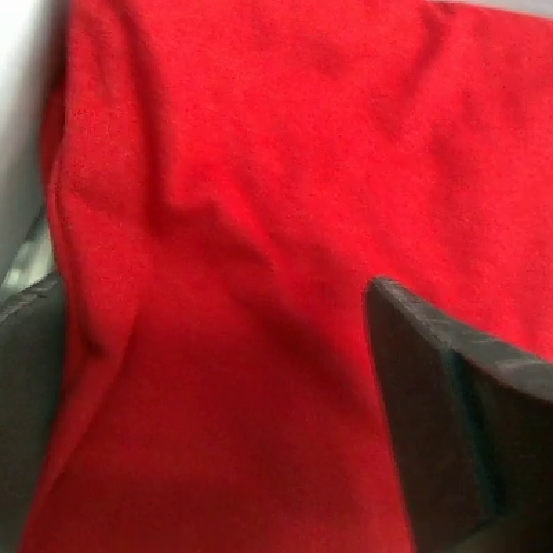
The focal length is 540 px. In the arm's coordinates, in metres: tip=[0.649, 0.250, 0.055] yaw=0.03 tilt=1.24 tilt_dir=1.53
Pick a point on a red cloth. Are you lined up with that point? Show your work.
Red cloth: pixel (279, 131)
Spot straight below the gripper: (207, 305)
Error right in the image ≈ 0.023 m
Error up in the image ≈ 0.061 m
Image right, in the arm's axes = (cos(yaw), sin(yaw)) = (cos(0.03), sin(0.03)) = (1.000, 0.030)
Image up, in the arm's axes = (-sin(yaw), cos(yaw)) = (-0.030, 1.000)
Move = error right × image right + error up × image up = 0.023 × (1.000, 0.030) + 0.061 × (-0.030, 1.000) = (0.021, 0.062) m
Target = tip + move = (0.649, 0.250) + (0.021, 0.062) = (0.670, 0.312) m
Distance to move = √(0.021² + 0.062²) = 0.065 m
Lined up (within 0.02 m)? 0.065 ≥ 0.02, so no
